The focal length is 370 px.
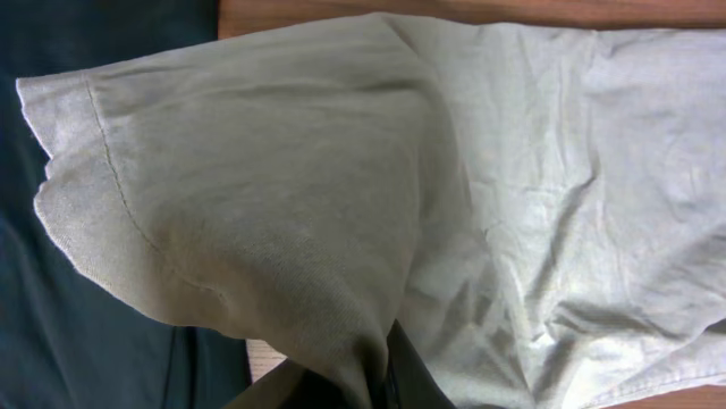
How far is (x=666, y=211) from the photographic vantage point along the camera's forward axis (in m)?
0.26

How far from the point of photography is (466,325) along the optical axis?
0.23 meters

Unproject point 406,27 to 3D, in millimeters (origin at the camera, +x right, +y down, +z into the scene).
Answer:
(27, -117, 244)

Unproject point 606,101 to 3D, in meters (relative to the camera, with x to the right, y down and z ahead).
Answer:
(0.174, -0.075, 0.265)

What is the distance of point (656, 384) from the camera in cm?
24.9

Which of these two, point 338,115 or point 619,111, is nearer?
point 338,115

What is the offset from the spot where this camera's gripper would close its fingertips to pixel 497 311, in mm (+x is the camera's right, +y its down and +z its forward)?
(87, 36, 146)

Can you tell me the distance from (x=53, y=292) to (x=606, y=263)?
1.238 feet

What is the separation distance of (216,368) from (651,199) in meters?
0.34

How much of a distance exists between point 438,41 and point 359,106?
0.08 meters

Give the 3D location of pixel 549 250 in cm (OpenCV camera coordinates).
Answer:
(12.4, 3.1, 24.8)

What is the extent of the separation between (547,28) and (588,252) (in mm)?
160

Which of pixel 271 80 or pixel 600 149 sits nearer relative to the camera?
pixel 271 80

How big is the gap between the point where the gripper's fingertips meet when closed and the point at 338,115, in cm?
14.6

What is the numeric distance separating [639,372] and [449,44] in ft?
0.84

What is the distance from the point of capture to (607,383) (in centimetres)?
24.7

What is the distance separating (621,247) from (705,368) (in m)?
0.10

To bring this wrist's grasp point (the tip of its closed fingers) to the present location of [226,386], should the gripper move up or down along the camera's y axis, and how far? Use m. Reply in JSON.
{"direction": "down", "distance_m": 0.102}

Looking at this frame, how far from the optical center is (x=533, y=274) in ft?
0.81

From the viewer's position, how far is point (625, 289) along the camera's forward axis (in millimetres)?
249

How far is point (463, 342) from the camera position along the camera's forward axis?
0.770ft

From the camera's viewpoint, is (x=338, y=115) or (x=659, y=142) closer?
(x=338, y=115)

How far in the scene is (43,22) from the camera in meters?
0.25

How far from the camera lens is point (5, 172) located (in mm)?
243

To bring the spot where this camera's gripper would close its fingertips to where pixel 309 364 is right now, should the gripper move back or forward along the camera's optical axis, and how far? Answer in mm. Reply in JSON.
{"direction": "back", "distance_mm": 26}
